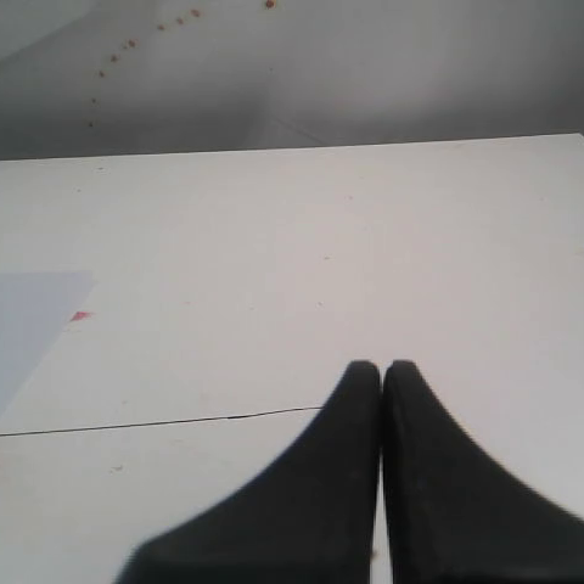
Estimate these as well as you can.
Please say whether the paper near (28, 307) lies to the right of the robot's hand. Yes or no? no
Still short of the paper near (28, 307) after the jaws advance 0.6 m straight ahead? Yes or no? no
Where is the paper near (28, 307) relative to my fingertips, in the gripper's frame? 0.245 m to the left, 0.107 m down and 0.300 m forward
